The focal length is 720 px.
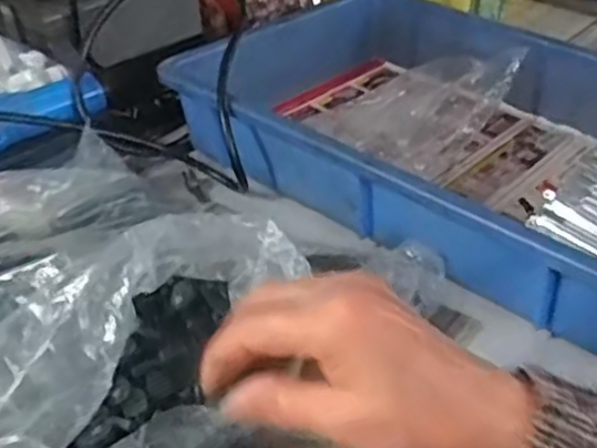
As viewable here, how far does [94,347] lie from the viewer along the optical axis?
0.385m

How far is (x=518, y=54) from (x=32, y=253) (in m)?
0.456

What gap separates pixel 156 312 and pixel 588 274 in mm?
263

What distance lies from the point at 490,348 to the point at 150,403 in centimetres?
21.9

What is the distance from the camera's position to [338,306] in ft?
0.868

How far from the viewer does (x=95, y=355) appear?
385 mm

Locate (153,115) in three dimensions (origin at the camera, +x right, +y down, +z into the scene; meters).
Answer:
(-0.133, -0.099, 0.713)

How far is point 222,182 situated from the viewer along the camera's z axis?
61.0 centimetres

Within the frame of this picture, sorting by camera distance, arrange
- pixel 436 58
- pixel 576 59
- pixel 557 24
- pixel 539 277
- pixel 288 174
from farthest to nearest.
pixel 557 24 → pixel 436 58 → pixel 576 59 → pixel 288 174 → pixel 539 277

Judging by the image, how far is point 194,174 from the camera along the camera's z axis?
0.608 m

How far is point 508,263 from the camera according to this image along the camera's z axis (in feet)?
1.431

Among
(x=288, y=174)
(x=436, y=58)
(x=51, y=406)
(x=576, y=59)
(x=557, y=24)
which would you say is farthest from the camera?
(x=557, y=24)

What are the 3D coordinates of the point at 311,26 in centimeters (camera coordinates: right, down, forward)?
(1.6, -19.3, 73.3)

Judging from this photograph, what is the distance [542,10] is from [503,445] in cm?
82.9

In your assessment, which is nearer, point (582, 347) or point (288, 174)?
point (582, 347)

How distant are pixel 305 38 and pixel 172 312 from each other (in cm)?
36.9

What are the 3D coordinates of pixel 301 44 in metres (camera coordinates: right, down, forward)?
(0.006, -0.175, 0.735)

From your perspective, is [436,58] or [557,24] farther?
[557,24]

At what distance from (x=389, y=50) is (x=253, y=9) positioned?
0.147 meters

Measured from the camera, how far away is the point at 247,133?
58.2cm

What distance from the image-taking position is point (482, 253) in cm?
45.2

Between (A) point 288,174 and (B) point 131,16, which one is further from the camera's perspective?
(B) point 131,16

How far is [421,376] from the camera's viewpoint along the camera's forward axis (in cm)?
26.0
